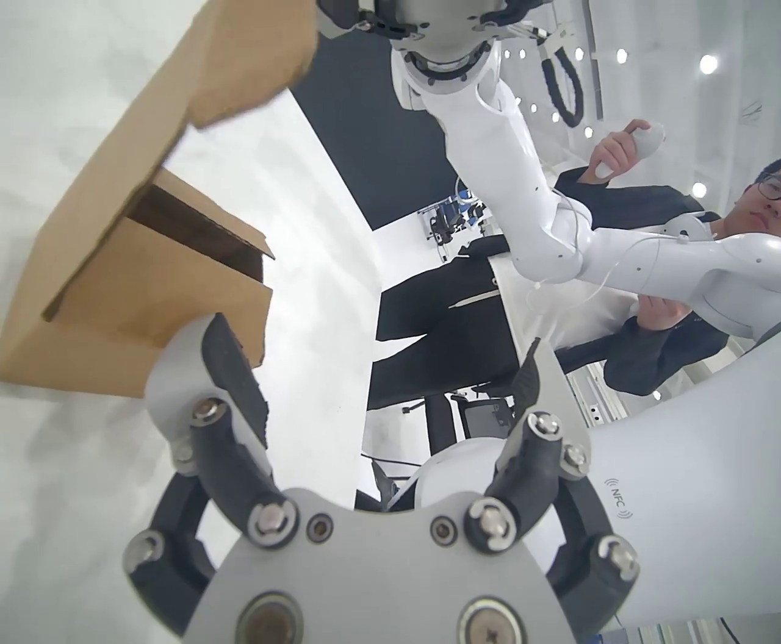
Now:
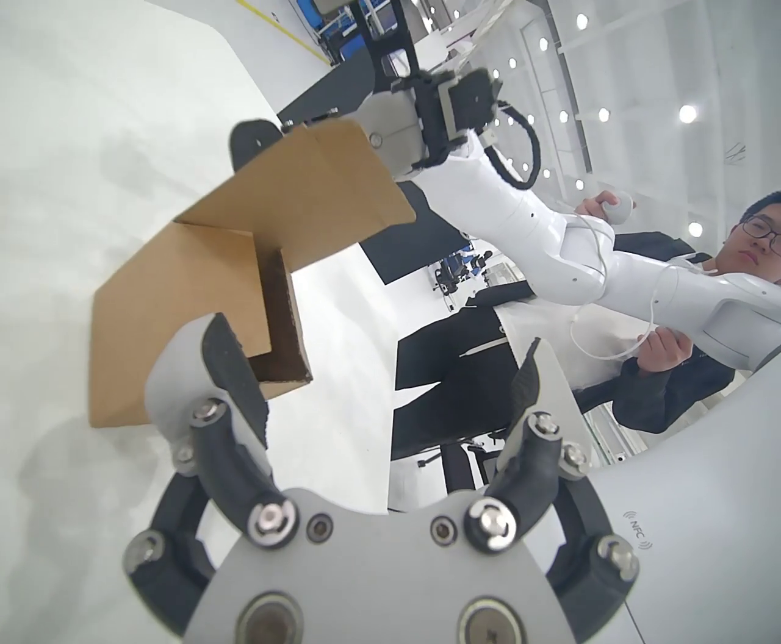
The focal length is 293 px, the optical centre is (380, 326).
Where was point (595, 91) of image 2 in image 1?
[614, 28]
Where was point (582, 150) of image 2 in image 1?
[595, 94]
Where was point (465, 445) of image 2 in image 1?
[448, 394]
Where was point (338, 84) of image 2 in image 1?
out of view
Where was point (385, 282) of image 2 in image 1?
[373, 227]
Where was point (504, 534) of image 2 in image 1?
on the gripper
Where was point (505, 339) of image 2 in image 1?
[497, 291]
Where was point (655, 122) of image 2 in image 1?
[673, 70]
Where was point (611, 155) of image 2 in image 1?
[625, 101]
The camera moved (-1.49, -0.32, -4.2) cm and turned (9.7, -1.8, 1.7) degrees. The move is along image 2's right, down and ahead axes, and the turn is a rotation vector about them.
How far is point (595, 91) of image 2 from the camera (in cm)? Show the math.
Match in image 1: (614, 28)
Lens distortion: too large to triangulate
Estimated depth ≈ 439.0 cm
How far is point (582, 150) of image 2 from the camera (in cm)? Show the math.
Match in image 1: (595, 94)
Lens distortion: too large to triangulate
Estimated depth ≈ 512.9 cm
